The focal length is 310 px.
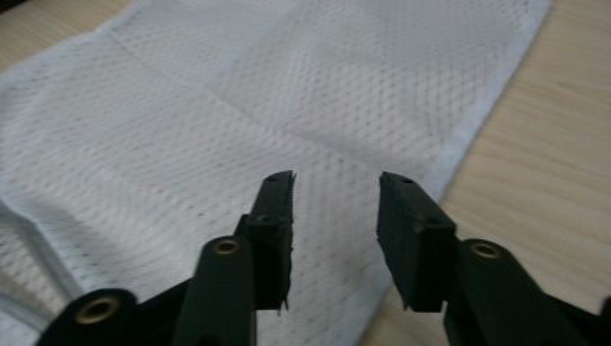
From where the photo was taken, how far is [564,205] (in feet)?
0.448

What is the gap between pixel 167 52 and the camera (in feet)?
0.734

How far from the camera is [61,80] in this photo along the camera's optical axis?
0.219 metres

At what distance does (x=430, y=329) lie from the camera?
0.383 feet

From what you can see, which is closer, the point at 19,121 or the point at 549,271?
the point at 549,271

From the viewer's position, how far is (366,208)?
14.5 cm

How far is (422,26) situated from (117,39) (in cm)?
22.6

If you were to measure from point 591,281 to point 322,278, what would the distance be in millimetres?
104

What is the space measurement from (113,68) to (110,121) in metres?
0.053

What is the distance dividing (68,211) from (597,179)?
256mm

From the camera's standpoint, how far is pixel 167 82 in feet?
0.677

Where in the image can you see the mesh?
(216, 108)

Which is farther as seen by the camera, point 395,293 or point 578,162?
point 578,162

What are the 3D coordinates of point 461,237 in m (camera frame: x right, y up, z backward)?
(0.067, -0.028, -0.133)

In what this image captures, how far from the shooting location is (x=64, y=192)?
16.8 cm

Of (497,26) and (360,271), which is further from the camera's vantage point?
(497,26)

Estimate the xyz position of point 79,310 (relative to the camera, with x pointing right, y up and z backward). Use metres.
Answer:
(-0.040, -0.025, -0.055)

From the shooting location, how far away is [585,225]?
13.1cm
